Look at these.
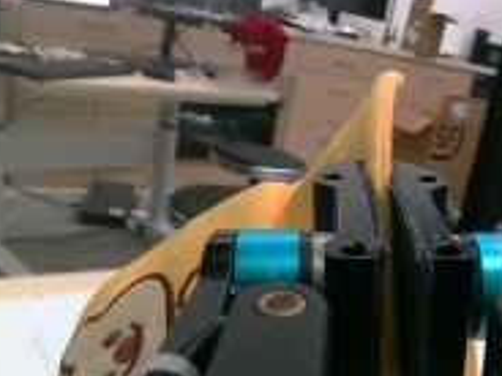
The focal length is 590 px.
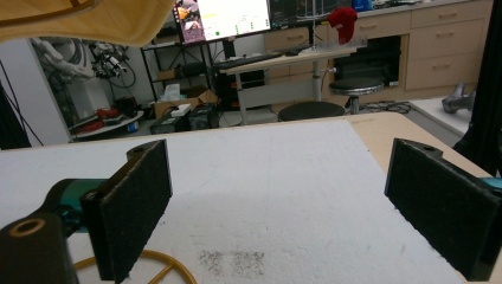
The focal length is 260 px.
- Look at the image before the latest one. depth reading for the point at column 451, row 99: 3.19 meters
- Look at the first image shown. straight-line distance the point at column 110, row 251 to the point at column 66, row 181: 0.60 meters
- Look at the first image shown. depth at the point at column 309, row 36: 3.06 meters
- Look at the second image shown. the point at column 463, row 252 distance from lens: 0.07 meters
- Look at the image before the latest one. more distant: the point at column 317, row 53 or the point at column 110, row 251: The point at column 317, row 53
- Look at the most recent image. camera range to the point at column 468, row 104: 1.83 meters
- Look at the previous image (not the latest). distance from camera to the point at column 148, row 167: 2.18 meters
